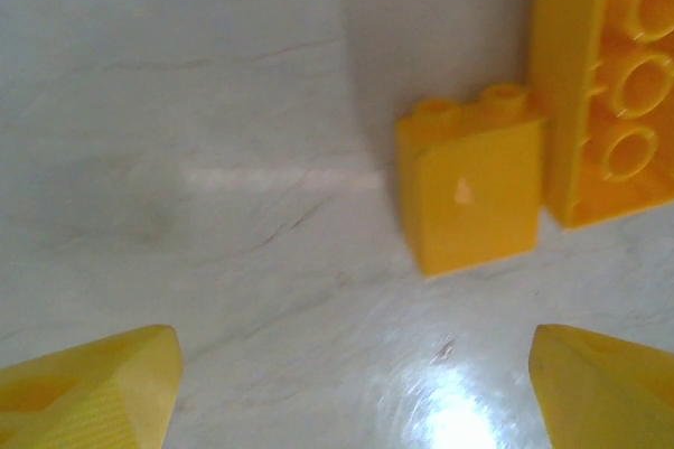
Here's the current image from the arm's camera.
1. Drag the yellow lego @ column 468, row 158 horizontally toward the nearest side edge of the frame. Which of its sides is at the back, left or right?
Left.
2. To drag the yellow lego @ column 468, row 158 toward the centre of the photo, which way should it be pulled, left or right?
Left.
